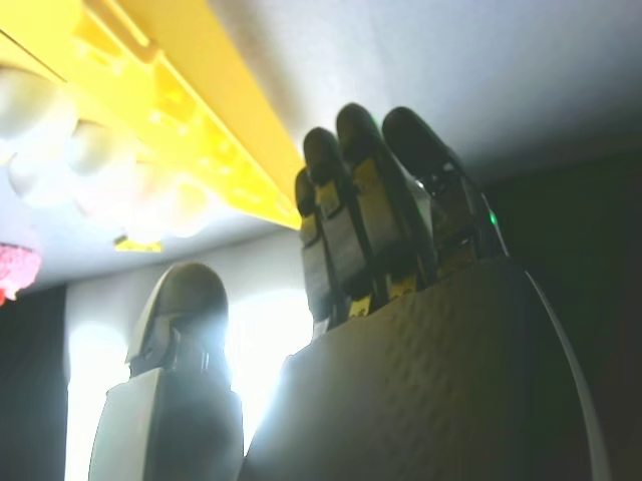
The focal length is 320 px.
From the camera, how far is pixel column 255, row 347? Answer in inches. It's roughly 17.1 in from the lens.
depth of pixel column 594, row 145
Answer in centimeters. Somewhere near 34.7 cm.
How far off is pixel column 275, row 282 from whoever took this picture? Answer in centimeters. It's about 42.2 cm away.
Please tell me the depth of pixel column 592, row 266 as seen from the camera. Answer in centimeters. It's 35.5 cm away.
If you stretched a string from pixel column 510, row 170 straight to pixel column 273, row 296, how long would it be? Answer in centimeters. Approximately 32.3 cm.
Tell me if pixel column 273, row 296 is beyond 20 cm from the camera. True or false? true
